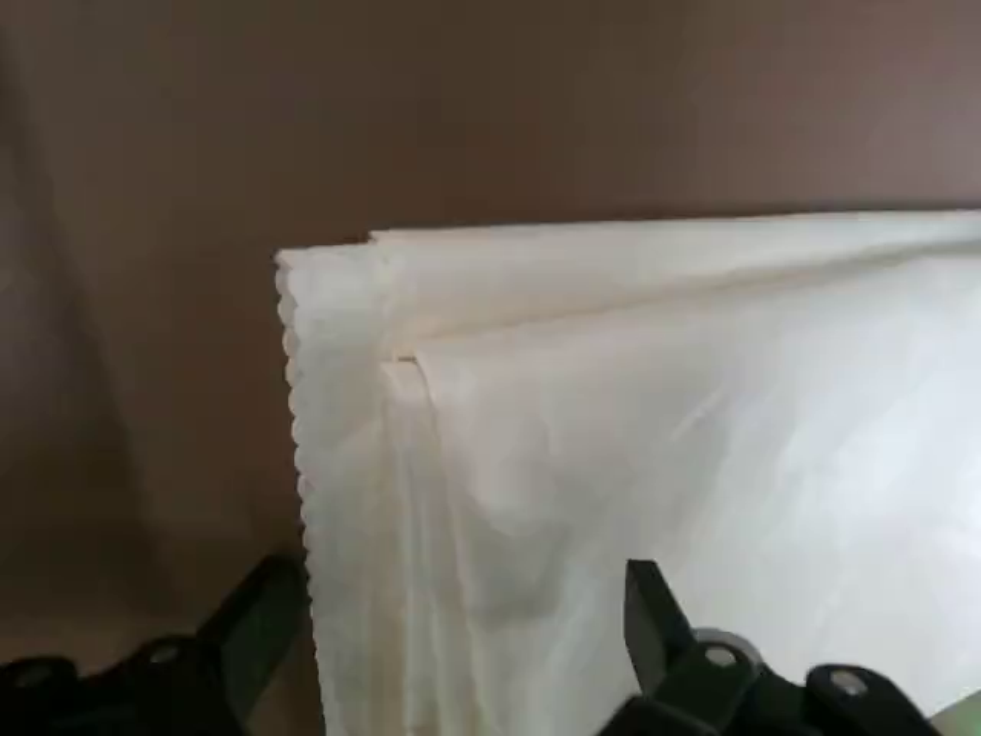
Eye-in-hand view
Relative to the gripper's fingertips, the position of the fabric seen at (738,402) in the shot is higher.
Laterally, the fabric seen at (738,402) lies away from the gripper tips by 8.4 cm to the right.
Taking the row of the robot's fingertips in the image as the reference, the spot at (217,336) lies above it.
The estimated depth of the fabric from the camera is 18.4 cm.
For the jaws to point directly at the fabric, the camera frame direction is up.
